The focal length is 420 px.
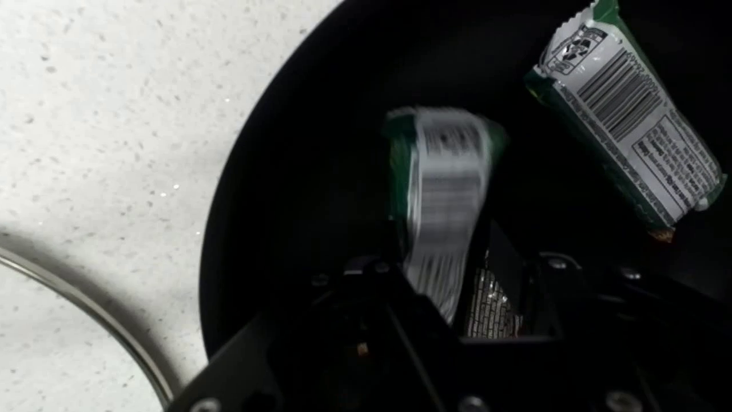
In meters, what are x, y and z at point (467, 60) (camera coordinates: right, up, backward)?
(0.042, 0.061, -0.180)

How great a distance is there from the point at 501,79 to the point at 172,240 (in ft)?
0.555

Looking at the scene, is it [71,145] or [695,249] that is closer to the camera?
[71,145]

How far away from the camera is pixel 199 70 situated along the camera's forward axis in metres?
0.174

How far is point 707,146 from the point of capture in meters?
0.208

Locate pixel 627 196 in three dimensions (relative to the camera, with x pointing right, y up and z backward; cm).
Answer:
(12.1, 0.2, -19.5)

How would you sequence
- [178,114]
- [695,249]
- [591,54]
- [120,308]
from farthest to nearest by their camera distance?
1. [695,249]
2. [120,308]
3. [178,114]
4. [591,54]

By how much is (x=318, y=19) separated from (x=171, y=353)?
0.597 ft

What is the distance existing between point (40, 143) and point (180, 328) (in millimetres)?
106

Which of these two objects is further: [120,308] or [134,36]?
[120,308]

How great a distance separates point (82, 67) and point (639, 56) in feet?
0.722

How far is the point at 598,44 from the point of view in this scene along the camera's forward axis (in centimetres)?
15.8

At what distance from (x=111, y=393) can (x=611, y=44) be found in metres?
0.287

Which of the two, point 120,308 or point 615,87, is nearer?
point 615,87

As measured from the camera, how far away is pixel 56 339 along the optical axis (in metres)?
0.207

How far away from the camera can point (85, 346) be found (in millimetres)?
210

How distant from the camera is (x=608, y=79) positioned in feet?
0.530

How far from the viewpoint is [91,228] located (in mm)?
190

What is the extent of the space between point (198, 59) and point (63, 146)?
6.9 cm

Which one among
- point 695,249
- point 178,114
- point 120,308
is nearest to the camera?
point 178,114

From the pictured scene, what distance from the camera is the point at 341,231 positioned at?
0.653ft

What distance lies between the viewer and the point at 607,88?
163 millimetres

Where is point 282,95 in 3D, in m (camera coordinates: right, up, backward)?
(-0.027, 0.032, -0.127)
